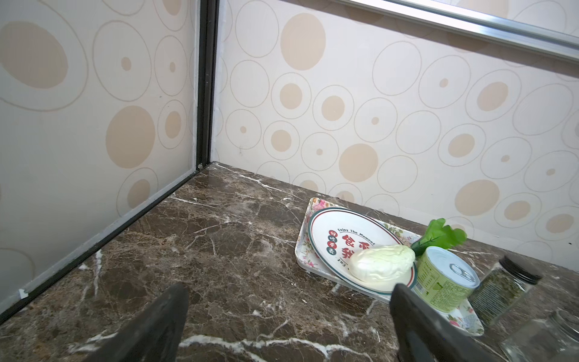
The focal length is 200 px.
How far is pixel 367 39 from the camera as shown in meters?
0.452

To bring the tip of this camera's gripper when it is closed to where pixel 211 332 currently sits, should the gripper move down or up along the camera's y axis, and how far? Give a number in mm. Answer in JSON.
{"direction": "down", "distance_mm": 107}

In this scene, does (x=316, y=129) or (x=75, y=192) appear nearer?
(x=75, y=192)

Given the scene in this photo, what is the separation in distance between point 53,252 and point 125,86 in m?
0.248

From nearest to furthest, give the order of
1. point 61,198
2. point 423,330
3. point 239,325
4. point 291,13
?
point 423,330, point 239,325, point 61,198, point 291,13

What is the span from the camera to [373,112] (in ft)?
1.675

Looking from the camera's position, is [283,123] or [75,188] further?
[283,123]

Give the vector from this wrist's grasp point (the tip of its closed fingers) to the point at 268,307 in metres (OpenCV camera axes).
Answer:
(-0.024, 0.103, 0.169)

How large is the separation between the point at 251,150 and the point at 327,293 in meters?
0.411

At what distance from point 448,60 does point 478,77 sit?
0.078 meters

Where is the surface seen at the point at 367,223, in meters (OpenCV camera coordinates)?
(0.177, 0.088, 0.447)

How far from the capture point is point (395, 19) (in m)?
0.430

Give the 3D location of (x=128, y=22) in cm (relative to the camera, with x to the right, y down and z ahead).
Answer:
(-23.9, -22.4, 30.4)

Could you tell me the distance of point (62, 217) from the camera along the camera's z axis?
10.97 inches

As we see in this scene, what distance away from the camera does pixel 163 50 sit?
1.256ft

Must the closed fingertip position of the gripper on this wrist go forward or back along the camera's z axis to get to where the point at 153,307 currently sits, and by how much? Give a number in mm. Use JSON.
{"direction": "back", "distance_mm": 18}

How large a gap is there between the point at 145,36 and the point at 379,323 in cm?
55.4

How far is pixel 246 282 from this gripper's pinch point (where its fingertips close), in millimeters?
216

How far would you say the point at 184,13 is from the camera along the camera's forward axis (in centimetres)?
41.2

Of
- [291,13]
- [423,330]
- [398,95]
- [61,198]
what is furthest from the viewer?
[398,95]

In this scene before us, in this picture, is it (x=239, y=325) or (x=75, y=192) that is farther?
(x=75, y=192)

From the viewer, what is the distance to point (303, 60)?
48.6 centimetres

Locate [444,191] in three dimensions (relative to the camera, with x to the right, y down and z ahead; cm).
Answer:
(43.6, 2.6, 56.1)

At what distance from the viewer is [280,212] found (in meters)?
0.448

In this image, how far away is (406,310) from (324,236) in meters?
0.316

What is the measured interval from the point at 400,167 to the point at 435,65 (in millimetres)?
230

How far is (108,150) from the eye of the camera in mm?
322
